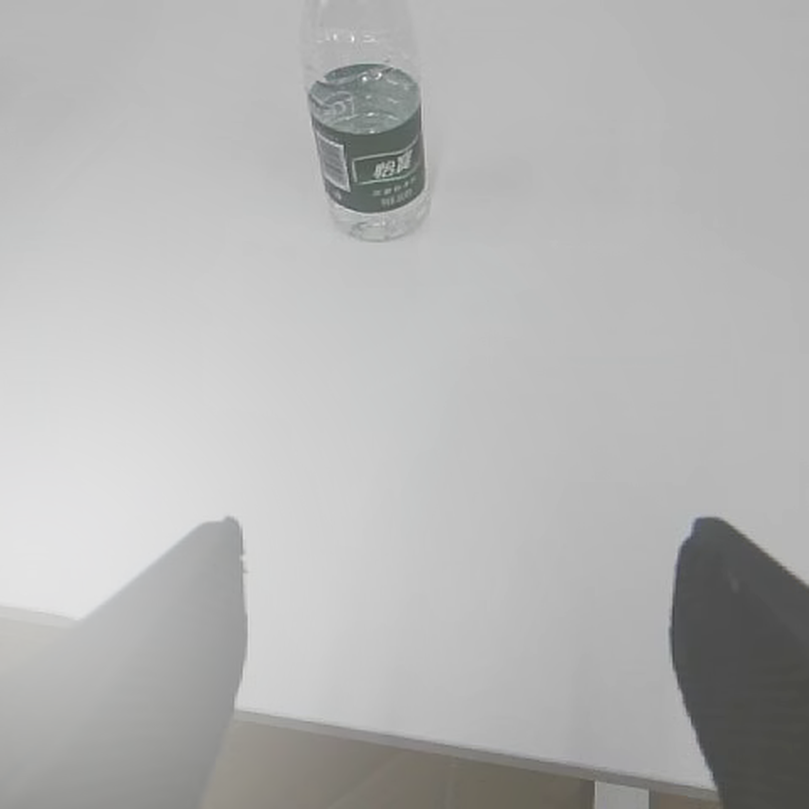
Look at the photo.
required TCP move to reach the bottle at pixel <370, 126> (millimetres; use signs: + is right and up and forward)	(-36, 14, 336)
